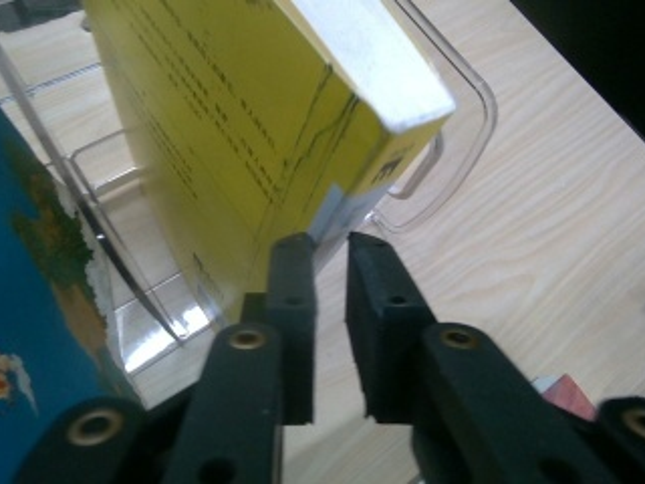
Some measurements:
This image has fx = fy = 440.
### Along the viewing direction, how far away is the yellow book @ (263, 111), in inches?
3.7 inches

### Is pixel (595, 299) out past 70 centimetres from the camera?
no

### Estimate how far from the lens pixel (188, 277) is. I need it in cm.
25.9 centimetres

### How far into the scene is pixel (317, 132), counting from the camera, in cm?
8.3 centimetres

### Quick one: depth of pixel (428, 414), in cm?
7.4 centimetres

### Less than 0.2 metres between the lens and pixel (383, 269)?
yes

